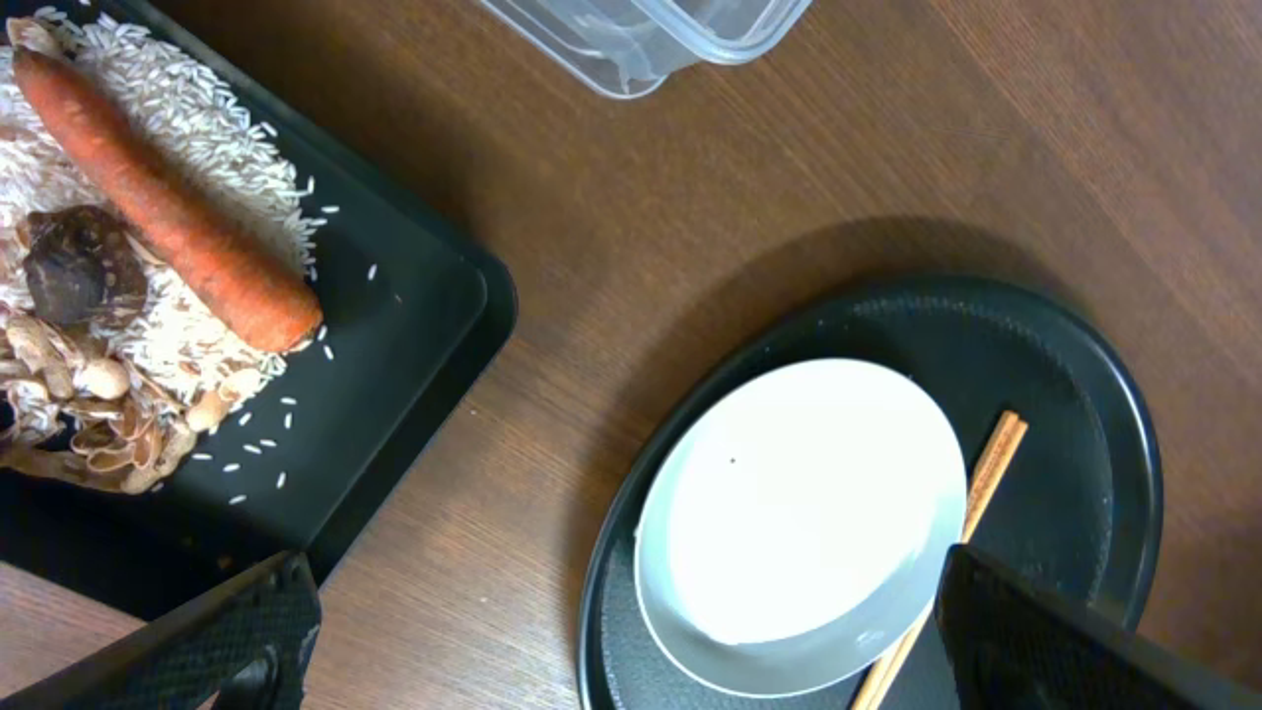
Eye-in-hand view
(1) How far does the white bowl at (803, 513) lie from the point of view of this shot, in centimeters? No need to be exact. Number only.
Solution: 34
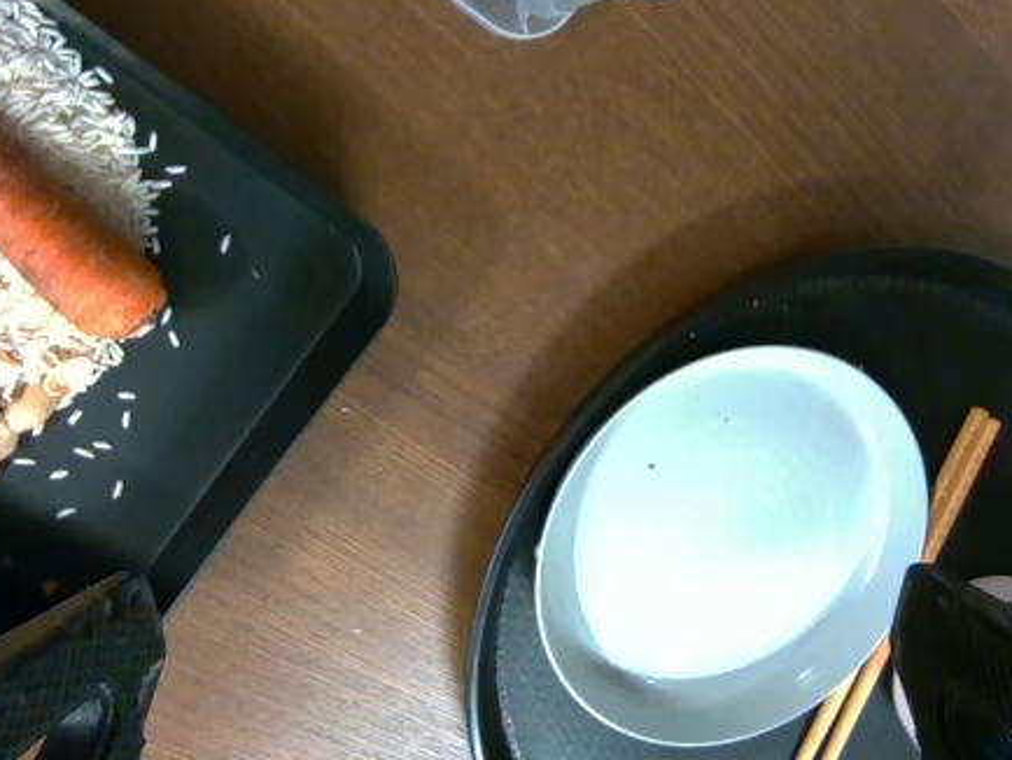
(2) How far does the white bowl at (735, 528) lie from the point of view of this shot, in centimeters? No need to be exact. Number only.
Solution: 34
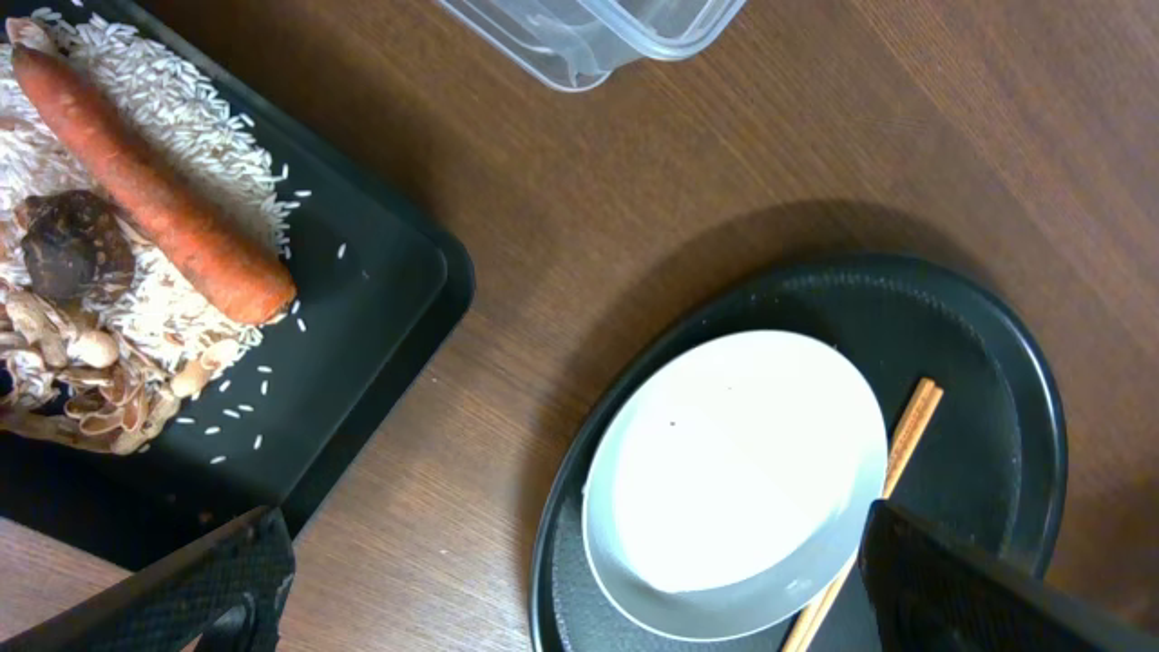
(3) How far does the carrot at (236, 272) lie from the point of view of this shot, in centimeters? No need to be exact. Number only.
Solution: 23
